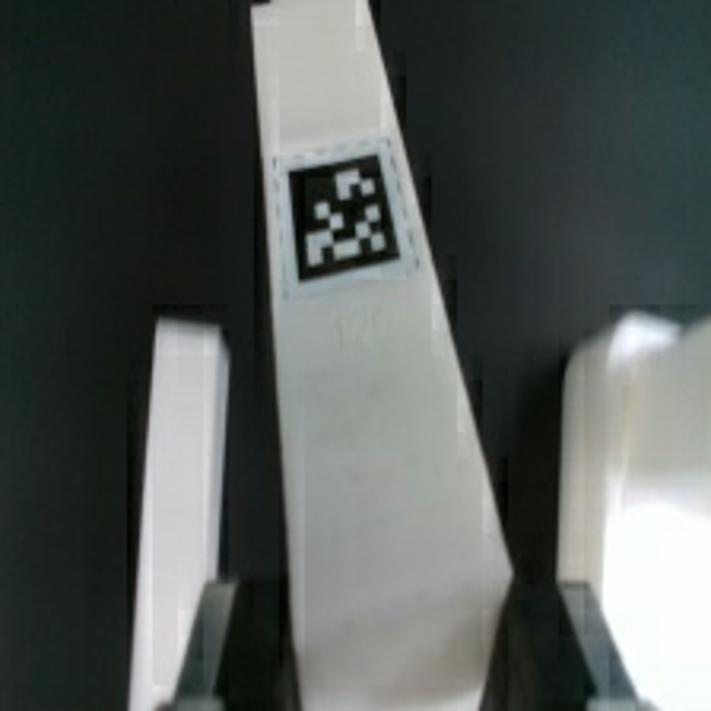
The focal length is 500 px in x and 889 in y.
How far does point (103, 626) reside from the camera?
182 millimetres

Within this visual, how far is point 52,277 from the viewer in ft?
0.633

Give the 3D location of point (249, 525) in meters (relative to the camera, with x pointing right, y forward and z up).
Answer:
(-0.043, 0.194, -0.038)

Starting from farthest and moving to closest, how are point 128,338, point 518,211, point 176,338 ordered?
point 518,211
point 128,338
point 176,338

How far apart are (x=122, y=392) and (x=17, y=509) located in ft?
0.139

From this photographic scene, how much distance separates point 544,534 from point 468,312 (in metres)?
0.061

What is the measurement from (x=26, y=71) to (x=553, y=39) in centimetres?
22.9

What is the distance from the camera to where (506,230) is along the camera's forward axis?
22.4 cm

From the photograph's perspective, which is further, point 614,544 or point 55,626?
point 614,544

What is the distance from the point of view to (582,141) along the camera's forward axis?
9.22 inches

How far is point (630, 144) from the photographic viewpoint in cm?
23.7

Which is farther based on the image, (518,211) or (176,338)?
(518,211)

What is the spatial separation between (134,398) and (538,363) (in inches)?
6.52

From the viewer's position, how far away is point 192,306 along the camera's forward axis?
7.86 inches

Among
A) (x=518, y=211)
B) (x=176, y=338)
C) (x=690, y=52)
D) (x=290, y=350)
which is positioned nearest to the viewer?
(x=290, y=350)

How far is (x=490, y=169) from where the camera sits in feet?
0.740

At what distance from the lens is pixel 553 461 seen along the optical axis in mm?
215

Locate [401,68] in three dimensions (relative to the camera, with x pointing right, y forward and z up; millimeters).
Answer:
(18, 224, 71)

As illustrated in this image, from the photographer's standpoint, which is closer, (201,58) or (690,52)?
(201,58)

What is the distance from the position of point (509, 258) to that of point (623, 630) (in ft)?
0.326

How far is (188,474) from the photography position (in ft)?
0.559

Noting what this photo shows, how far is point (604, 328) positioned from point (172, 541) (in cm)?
18.4

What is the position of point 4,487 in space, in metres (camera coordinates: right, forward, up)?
(-0.129, 0.182, -0.028)
